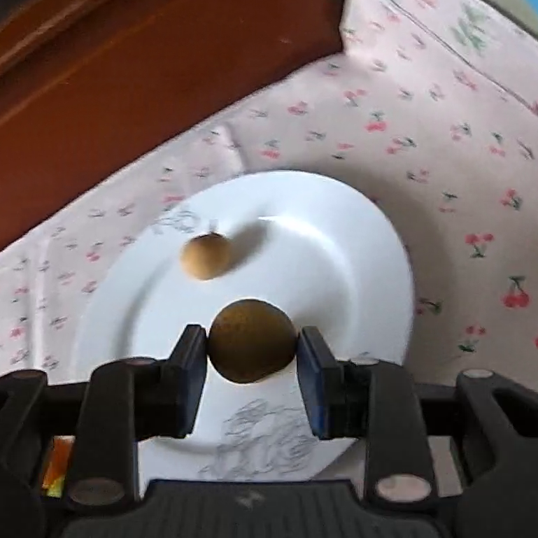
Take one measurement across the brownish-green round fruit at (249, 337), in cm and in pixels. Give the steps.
True size: about 2.2 cm
Endpoints: (232, 303), (268, 375)
Size in pixels = sqrt((268 - 232)^2 + (375 - 303)^2) = 80 px
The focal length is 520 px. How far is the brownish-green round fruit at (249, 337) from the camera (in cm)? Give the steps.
Depth = focal length * true size / size in pixels = 520 * 2.2 / 80 = 14.3 cm
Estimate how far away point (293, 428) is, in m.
0.220
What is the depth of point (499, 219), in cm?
24.8
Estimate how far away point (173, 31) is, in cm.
35.9
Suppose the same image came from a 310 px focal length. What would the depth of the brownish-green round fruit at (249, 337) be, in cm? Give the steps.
Depth = focal length * true size / size in pixels = 310 * 2.2 / 80 = 8.5 cm
